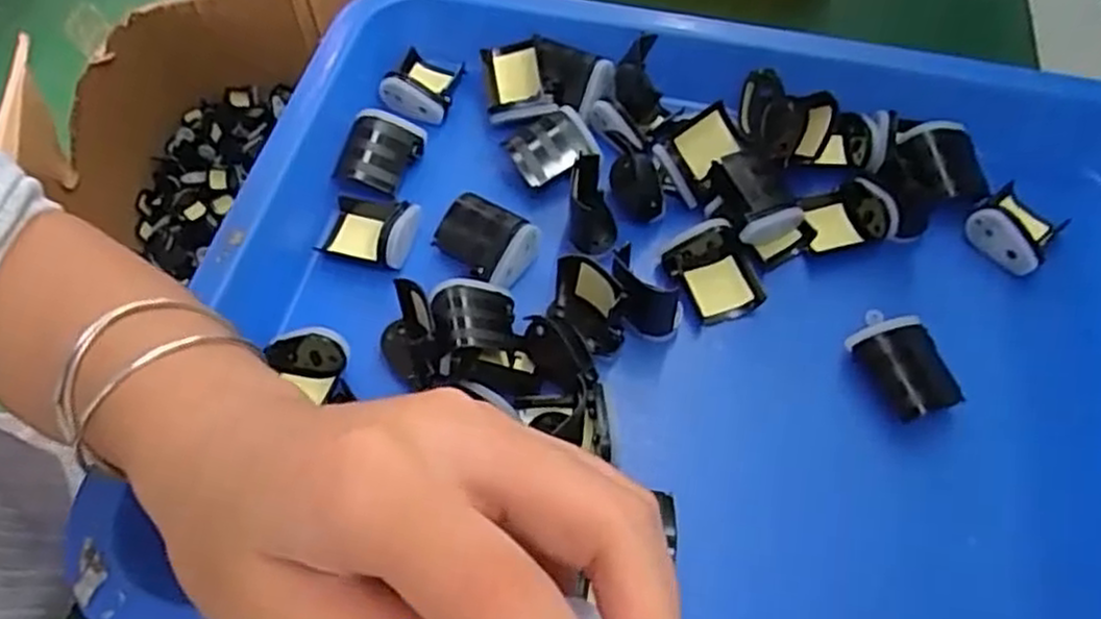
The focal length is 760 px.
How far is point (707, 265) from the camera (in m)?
0.338
